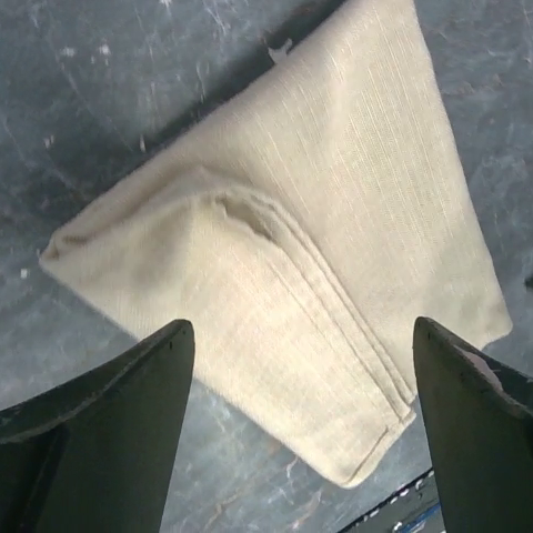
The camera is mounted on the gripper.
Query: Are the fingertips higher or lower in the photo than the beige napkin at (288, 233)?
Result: lower
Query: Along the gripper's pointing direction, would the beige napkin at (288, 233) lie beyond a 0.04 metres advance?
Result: yes
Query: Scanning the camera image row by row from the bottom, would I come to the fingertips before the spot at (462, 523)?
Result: no
